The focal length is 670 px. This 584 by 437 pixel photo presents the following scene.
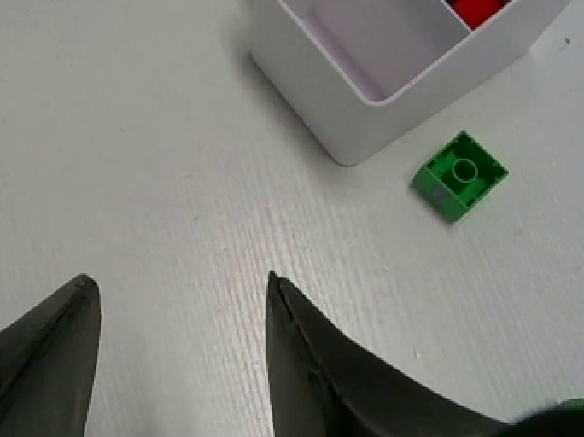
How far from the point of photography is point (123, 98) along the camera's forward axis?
364 millimetres

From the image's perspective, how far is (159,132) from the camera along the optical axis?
360mm

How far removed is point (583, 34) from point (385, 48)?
0.140 m

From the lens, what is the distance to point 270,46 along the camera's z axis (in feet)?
1.147

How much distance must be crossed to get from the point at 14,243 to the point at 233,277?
0.373ft

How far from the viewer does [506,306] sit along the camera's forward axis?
35.2 cm

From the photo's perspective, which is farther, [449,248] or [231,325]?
[449,248]

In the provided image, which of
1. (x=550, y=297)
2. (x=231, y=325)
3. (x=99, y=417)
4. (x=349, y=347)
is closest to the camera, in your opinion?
(x=349, y=347)

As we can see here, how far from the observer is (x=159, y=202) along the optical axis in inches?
13.67

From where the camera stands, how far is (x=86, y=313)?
129mm

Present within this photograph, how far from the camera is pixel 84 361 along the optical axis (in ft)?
0.422

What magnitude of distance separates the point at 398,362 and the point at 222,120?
6.18 inches

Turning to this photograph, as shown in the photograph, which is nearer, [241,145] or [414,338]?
[414,338]

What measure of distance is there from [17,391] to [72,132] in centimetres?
29.2

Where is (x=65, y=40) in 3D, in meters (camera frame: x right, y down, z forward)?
(-0.130, -0.103, 0.372)

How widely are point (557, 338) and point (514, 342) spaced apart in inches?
0.87

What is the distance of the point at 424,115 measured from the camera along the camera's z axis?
365mm

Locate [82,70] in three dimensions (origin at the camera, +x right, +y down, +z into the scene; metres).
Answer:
(-0.118, -0.084, 0.367)

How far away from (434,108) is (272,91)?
8.8cm

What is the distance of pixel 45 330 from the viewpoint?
0.343ft

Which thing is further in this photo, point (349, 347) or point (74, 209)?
point (74, 209)

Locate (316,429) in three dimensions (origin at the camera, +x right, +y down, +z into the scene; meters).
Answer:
(0.003, 0.027, 0.086)

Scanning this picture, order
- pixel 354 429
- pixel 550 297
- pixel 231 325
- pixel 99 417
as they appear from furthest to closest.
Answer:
pixel 550 297
pixel 231 325
pixel 99 417
pixel 354 429
